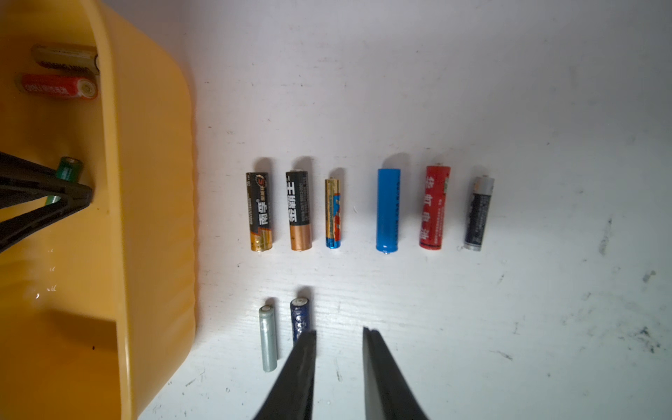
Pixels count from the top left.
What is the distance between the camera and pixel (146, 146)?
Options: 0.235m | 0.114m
0.114m
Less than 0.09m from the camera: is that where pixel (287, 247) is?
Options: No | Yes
No
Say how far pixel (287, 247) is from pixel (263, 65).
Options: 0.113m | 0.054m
0.113m
